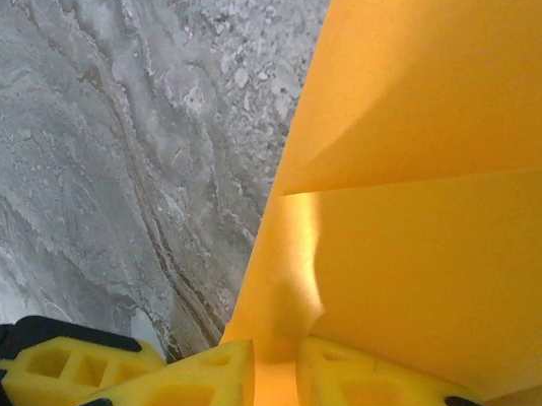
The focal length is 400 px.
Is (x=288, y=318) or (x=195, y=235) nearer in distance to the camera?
(x=288, y=318)

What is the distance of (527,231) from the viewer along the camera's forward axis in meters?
0.056

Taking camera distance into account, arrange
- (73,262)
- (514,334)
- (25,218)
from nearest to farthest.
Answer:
(514,334), (73,262), (25,218)

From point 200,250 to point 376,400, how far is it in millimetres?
60

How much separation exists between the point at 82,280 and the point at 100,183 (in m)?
0.055

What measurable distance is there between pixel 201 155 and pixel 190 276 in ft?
0.124

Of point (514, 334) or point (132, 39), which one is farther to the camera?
point (132, 39)

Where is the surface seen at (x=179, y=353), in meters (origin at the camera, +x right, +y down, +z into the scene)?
(-0.031, 0.051, 0.132)

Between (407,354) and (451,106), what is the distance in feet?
0.147

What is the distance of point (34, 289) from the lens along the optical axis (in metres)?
0.218

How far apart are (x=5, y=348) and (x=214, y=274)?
0.069 metres

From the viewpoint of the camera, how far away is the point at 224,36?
0.088m

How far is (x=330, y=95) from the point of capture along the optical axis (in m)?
0.072

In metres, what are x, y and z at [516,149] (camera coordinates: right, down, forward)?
(0.035, -0.008, 0.056)

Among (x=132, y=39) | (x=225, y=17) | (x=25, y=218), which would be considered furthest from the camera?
(x=25, y=218)

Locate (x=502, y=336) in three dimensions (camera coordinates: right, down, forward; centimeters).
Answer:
(3.6, 2.1, 6.1)

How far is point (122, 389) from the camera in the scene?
68 millimetres

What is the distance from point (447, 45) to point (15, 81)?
178 mm

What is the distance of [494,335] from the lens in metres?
0.062

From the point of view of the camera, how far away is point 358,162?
7.1cm

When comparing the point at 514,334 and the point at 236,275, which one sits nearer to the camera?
the point at 514,334

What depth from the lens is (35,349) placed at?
0.393 ft

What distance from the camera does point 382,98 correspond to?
0.066m
